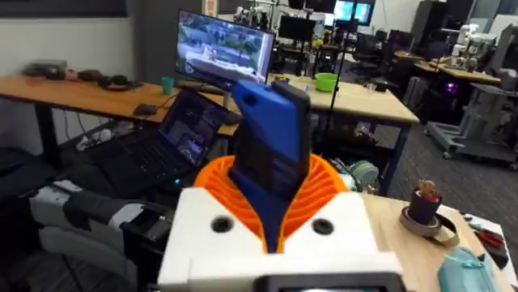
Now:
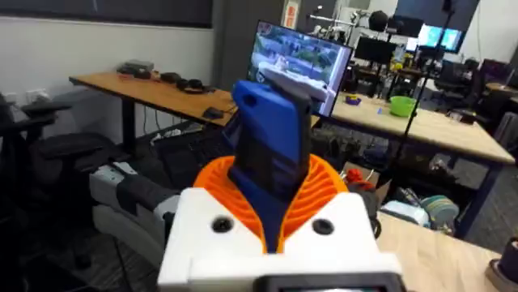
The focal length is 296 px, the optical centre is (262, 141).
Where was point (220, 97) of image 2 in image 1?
[149, 92]
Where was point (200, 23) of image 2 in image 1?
[114, 12]
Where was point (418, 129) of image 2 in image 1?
[342, 102]
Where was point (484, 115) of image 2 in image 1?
[394, 81]
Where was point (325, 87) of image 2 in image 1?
[255, 73]
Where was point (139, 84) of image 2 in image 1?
[53, 86]
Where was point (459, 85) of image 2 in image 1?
[372, 55]
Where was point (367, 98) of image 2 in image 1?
[294, 77]
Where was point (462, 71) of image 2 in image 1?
[374, 42]
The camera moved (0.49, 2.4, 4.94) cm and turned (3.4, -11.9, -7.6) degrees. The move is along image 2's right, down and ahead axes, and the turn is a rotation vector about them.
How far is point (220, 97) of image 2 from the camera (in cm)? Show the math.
Same point in image 1: (149, 92)
Lens distortion: small
Without the rotation = (149, 92) rotated by (-3.4, 11.9, 7.6) degrees = (221, 102)
Disparity in y = 102 − 97 = 5 px, too small to triangulate
Depth by eye ≈ 198.4 cm
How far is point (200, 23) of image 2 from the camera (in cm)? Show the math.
Same point in image 1: (114, 12)
Lens distortion: small
Without the rotation = (114, 12) rotated by (-3.4, 11.9, 7.6) degrees = (202, 28)
Disparity in y = 28 − 23 = 5 px, too small to triangulate
Depth by eye ≈ 308.2 cm
